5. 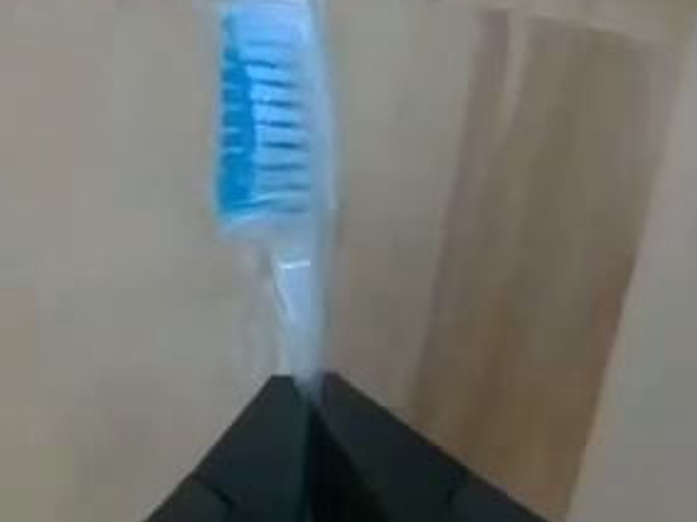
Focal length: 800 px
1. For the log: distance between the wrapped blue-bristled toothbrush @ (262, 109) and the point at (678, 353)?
69 mm
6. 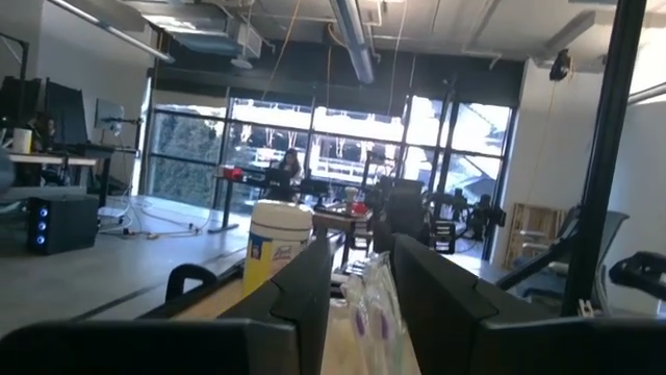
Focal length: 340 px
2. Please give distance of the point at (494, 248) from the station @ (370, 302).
4646 mm
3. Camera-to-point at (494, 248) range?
4402 mm
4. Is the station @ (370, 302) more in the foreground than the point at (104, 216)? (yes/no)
Yes
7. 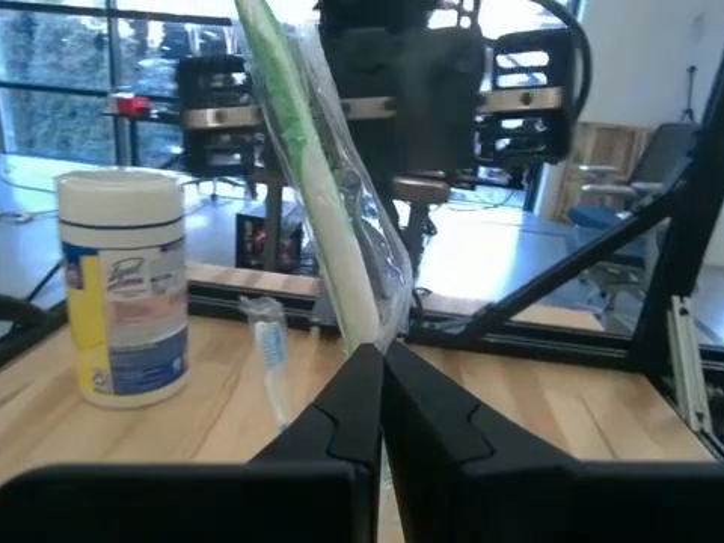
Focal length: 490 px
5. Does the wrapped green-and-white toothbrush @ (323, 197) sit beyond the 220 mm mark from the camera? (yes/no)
No
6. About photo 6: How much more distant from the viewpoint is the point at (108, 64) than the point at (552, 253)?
3918 mm
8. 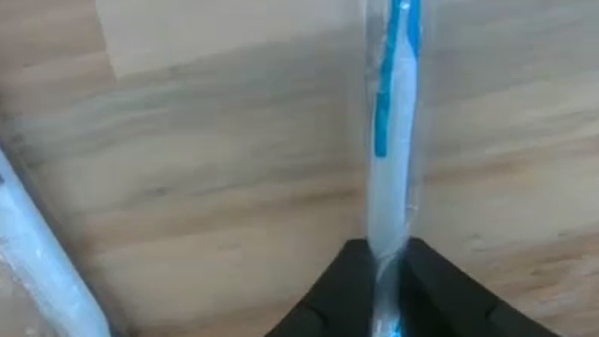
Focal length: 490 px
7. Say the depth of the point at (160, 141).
117 mm
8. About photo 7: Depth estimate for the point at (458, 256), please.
3664 mm
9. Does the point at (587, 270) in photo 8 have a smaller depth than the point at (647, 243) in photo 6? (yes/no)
Yes
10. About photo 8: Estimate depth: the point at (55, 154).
119 mm
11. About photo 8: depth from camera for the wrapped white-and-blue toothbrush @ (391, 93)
108 mm
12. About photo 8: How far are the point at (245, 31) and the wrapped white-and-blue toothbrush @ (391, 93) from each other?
35 mm
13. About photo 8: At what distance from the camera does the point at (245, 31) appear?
111 mm
